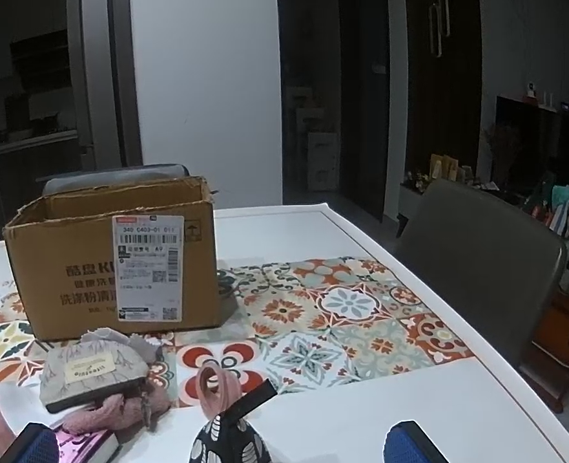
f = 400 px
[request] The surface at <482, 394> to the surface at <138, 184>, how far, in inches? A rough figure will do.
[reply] About 20in.
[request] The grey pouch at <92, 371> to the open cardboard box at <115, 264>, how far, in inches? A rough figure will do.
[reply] About 5in.
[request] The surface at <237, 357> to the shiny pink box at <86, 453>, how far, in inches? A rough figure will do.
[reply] About 8in.
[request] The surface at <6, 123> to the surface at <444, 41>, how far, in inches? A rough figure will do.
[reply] About 153in.
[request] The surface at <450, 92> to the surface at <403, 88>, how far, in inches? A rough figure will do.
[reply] About 14in.
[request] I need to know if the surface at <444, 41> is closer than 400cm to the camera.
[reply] Yes.
